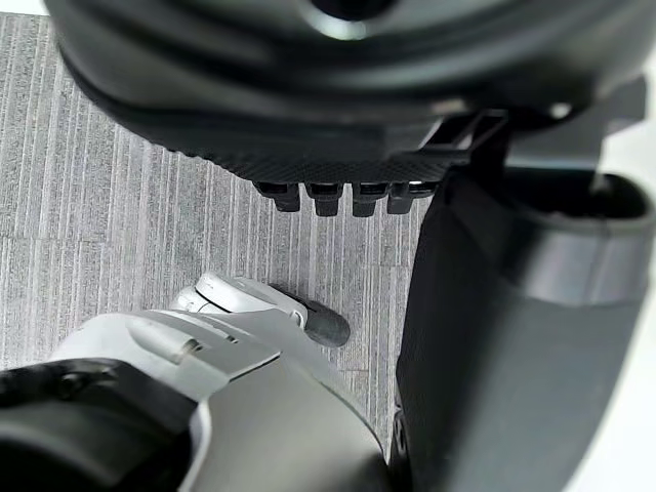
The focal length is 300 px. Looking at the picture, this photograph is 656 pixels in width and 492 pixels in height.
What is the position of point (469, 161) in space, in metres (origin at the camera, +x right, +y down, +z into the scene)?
(0.025, -0.019, 0.059)

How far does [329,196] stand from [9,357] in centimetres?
69.4

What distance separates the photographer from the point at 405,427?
76mm

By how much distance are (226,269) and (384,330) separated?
1.118ft

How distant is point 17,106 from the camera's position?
51.2 centimetres

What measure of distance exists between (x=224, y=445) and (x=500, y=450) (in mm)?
51

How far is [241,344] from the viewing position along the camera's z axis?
0.10m

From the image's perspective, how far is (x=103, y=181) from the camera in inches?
20.64

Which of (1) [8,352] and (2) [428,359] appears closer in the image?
(2) [428,359]

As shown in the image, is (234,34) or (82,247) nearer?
(234,34)

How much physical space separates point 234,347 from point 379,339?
573 mm

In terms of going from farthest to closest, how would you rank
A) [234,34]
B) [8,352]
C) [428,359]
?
[8,352], [428,359], [234,34]

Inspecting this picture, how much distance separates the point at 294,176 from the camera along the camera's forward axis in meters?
0.08

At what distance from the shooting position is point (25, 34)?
514 mm

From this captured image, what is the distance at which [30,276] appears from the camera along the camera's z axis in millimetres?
506

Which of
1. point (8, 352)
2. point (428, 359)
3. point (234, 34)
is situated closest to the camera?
point (234, 34)

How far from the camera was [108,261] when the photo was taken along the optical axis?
0.52m

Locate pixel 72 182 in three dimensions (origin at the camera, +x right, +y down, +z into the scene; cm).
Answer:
(-46.8, -13.5, 52.1)

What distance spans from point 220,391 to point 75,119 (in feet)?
2.28

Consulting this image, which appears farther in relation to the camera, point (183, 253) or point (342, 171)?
point (183, 253)

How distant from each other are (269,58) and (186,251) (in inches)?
22.46

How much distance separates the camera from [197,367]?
3.02 inches

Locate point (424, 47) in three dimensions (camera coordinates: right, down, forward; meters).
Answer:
(0.011, -0.029, 0.041)
